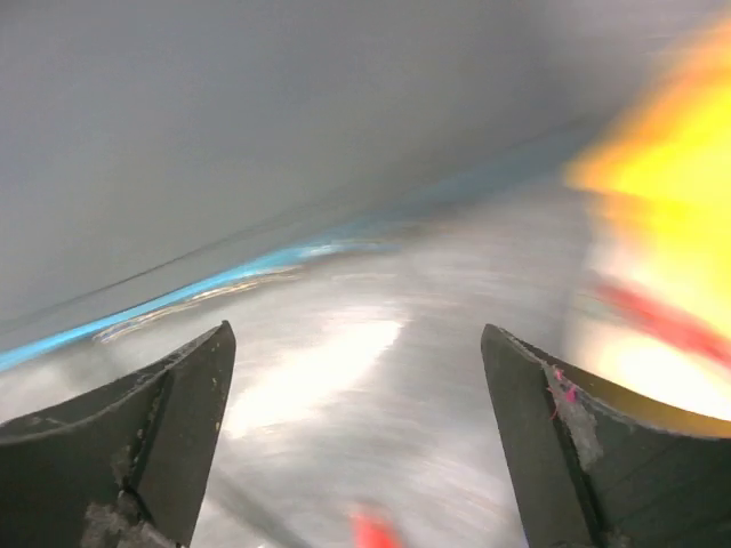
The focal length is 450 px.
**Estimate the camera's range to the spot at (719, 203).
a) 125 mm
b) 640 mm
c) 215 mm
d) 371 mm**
c)

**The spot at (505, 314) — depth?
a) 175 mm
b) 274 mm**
b)

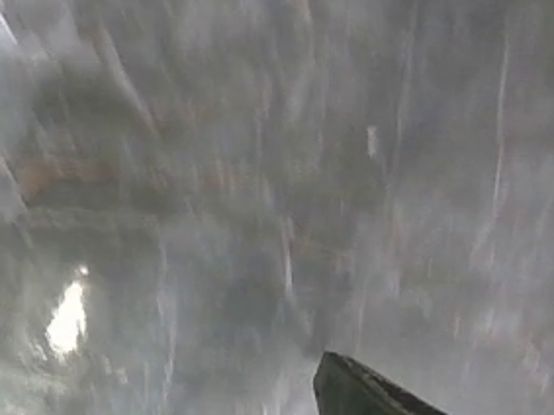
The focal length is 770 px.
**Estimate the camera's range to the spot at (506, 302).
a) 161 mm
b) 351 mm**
a)

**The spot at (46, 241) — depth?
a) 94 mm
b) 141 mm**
b)

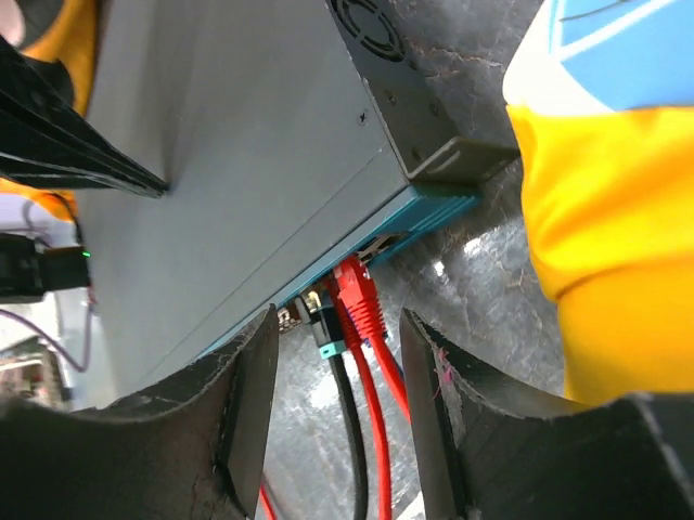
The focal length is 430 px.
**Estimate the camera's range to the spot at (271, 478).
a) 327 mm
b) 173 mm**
a)

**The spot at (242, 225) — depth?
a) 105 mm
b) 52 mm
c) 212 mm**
c)

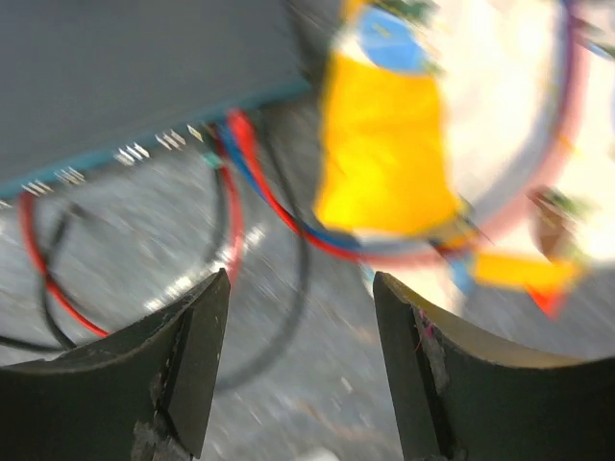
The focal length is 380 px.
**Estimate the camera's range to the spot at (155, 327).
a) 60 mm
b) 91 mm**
b)

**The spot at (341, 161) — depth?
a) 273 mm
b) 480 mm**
a)

